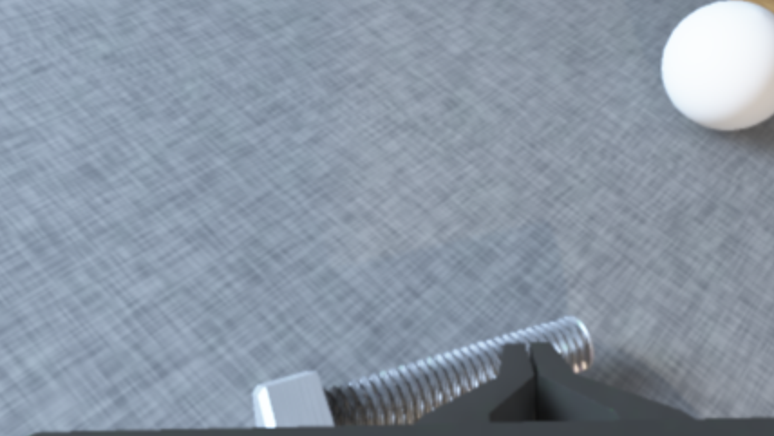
In the gripper's forward direction, the gap from the tips to the bolt measures 8.7 cm.
Distance from the claw tips to the ball is estimated at 25.4 cm.
Aligning the fingers with pixel <105, 205>, as seen in the wrist camera, takes a vertical move of 2.7 cm up.
From the fingertips, the distance to pixel <348, 71> comes to 25.1 cm.
